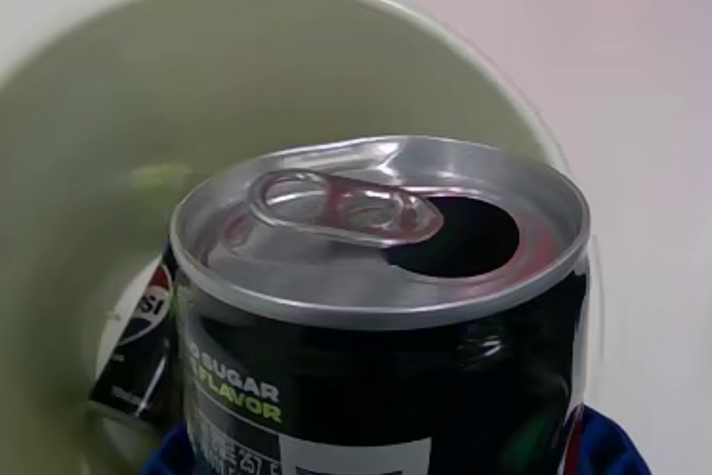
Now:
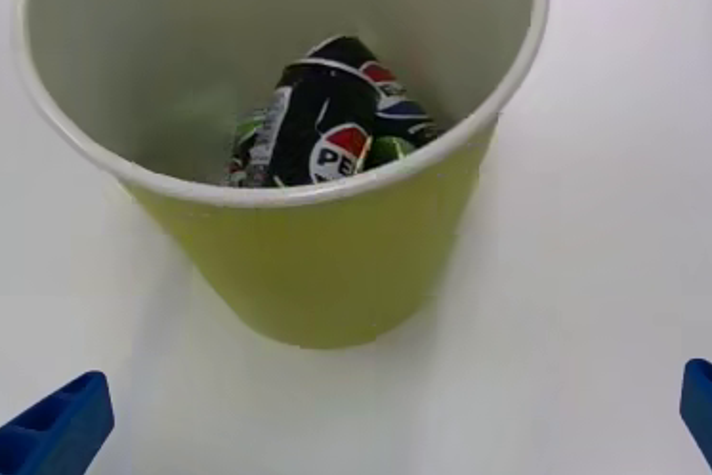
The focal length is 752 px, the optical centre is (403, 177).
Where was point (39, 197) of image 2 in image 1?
out of view
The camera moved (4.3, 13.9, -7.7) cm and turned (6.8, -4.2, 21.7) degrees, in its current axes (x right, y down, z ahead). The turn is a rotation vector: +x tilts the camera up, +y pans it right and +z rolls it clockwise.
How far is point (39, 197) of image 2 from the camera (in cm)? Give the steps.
Same point in image 1: out of view, so can't triangulate
Estimated depth ≈ 50.0 cm
